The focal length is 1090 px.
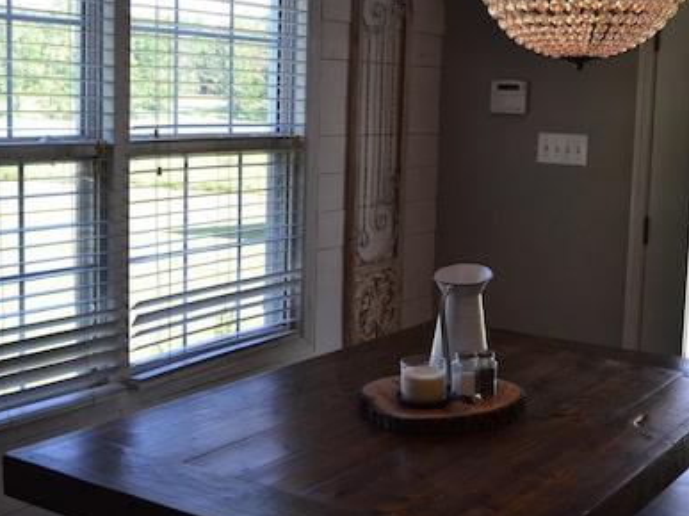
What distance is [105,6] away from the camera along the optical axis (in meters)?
3.12

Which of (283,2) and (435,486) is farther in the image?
(283,2)

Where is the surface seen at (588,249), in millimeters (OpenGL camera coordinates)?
(1007, 33, -4485)

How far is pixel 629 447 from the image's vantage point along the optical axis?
2338mm

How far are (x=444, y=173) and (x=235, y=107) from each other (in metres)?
1.42

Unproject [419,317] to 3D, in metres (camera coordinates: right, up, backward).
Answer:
(0.33, -0.26, -4.85)

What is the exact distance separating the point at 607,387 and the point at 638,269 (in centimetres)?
162

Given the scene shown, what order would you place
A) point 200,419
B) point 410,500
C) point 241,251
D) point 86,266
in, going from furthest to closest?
1. point 241,251
2. point 86,266
3. point 200,419
4. point 410,500

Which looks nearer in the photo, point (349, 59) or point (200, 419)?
point (200, 419)

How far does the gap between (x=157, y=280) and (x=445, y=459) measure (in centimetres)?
146

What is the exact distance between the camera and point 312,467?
220cm

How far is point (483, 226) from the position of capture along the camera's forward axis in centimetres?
475

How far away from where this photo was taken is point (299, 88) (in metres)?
3.91

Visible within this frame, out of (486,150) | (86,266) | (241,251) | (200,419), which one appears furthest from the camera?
(486,150)

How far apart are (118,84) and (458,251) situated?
209 cm

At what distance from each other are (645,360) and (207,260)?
56.7 inches

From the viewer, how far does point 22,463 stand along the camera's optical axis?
7.24 feet

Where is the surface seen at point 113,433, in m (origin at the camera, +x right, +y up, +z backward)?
(-0.50, -0.38, -2.40)

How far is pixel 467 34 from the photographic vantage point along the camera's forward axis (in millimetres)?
4686

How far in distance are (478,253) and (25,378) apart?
230 centimetres

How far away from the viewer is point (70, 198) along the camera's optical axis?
10.2 feet

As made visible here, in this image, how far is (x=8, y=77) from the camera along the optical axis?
286 centimetres

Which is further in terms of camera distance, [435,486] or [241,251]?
[241,251]
